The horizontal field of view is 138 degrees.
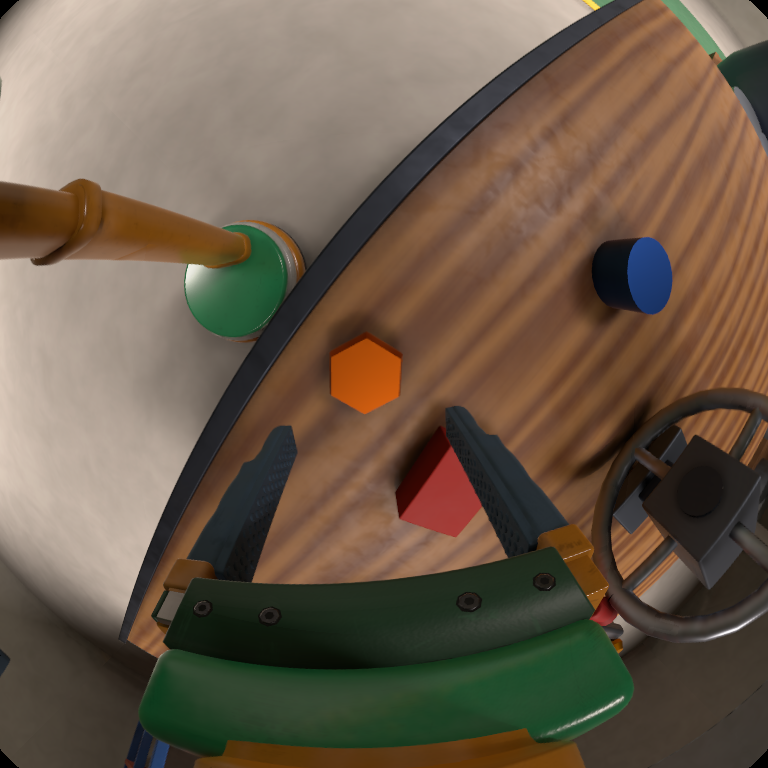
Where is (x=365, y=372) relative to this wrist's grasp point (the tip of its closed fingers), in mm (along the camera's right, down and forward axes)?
(-7, -34, 90)

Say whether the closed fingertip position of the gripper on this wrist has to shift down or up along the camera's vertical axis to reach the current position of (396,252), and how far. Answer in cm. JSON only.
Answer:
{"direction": "up", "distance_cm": 13.7}

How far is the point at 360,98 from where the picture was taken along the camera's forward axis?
0.85m

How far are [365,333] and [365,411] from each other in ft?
0.21

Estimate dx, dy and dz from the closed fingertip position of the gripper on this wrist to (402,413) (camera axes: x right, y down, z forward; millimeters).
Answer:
(25, 3, 135)

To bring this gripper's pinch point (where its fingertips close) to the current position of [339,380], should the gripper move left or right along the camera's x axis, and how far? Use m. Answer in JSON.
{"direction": "left", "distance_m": 0.028}

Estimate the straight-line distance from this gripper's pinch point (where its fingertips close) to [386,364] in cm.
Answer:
9.8

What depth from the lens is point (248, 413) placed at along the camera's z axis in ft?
0.96

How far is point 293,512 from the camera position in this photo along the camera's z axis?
330 millimetres

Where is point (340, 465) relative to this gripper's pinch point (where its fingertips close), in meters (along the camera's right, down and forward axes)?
(-0.036, 0.058, 0.148)

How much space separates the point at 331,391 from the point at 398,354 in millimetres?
63

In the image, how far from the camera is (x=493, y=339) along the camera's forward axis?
0.934 feet

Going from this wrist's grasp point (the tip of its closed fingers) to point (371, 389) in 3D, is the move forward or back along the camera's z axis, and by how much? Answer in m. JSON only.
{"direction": "forward", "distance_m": 0.094}

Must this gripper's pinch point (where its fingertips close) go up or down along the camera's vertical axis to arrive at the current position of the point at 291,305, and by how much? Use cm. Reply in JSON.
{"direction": "up", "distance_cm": 9.0}

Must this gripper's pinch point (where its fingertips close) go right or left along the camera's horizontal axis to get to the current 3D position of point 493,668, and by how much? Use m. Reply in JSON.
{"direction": "right", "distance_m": 0.024}

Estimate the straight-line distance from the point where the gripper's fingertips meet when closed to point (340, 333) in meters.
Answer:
0.13

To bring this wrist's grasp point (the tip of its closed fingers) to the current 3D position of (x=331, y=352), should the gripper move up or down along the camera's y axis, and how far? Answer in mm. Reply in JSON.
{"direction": "up", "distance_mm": 51}

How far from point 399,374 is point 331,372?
0.06 meters

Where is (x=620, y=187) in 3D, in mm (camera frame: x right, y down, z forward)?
(265, -220, 240)

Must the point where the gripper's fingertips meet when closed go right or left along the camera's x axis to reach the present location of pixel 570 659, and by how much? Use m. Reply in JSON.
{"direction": "right", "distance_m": 0.036}
